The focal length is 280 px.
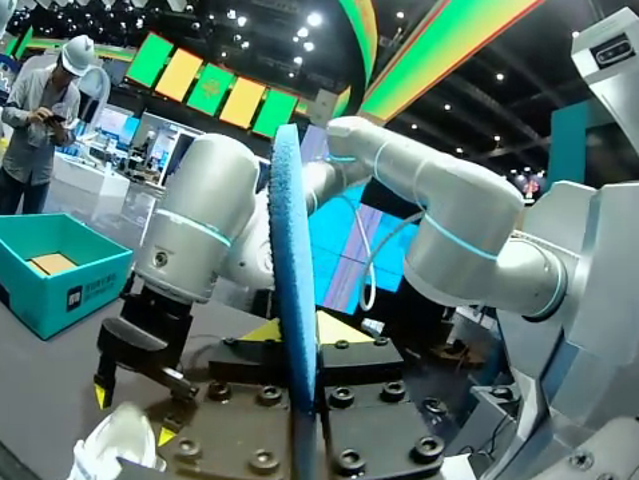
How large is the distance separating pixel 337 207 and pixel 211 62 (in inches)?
235.07

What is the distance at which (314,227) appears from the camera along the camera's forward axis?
7.547ft

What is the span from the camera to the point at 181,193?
0.27 m

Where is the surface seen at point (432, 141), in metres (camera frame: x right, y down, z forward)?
(2.967, -2.528, 6.648)

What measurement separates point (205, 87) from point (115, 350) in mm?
7016

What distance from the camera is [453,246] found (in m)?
0.32

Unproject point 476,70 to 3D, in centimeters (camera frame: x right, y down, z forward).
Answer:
(286.7, -297.5, 383.7)

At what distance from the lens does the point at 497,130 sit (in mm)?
5232

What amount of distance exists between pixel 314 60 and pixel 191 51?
3056 millimetres

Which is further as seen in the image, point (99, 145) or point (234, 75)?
point (234, 75)

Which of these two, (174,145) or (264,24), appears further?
(174,145)

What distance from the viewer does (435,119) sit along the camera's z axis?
6035 millimetres

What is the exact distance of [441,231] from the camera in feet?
1.07

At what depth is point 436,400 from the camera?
2066mm

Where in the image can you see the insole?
(290, 293)

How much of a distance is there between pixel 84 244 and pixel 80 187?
4655 millimetres

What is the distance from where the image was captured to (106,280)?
543 millimetres

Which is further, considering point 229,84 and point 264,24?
point 229,84
